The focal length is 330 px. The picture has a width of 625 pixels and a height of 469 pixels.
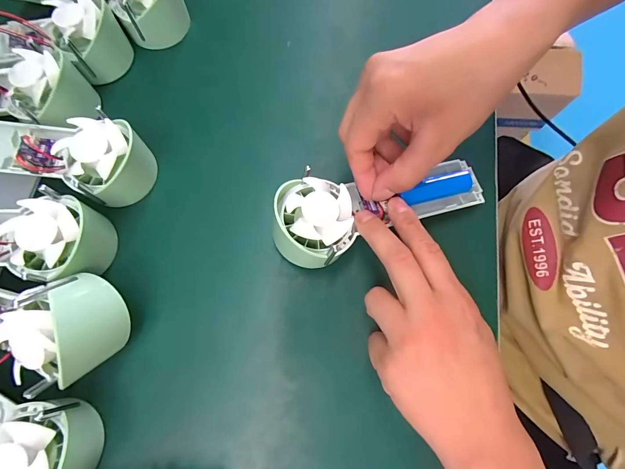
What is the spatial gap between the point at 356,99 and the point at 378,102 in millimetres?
29

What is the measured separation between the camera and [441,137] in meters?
0.206

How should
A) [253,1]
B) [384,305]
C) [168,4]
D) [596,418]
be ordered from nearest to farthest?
1. [384,305]
2. [596,418]
3. [168,4]
4. [253,1]

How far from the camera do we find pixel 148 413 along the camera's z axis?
0.239m

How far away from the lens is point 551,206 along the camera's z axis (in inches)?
10.51

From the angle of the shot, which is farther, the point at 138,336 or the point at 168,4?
the point at 168,4

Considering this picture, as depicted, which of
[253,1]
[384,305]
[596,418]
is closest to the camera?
[384,305]

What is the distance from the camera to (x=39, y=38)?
0.299m

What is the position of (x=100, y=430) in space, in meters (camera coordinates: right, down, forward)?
(-0.147, 0.136, 0.230)

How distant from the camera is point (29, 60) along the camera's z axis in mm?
267

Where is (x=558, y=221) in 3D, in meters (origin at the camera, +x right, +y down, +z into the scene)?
(0.195, -0.010, 0.263)

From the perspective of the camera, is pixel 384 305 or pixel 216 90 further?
pixel 216 90

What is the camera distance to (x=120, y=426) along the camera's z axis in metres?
0.236

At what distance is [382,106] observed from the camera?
19.0 cm

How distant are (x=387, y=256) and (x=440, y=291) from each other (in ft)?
0.125

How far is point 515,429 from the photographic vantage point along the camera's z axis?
18.9 cm

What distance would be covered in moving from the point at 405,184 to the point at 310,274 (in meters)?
0.102

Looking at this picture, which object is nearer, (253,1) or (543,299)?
(543,299)

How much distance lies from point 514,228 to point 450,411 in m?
0.177

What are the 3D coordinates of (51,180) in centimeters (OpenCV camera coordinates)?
(-20.1, -4.2, 25.5)

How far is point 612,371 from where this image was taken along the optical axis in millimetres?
243

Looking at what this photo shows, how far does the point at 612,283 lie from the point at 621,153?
92 mm

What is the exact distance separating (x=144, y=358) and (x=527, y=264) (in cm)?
31.6
